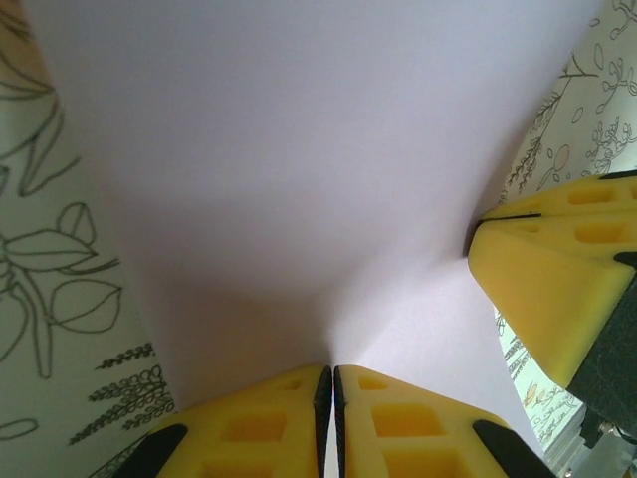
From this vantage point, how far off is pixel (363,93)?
7.1 centimeters
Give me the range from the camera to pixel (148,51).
4.9 centimeters
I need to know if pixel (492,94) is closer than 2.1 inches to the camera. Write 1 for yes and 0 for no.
0
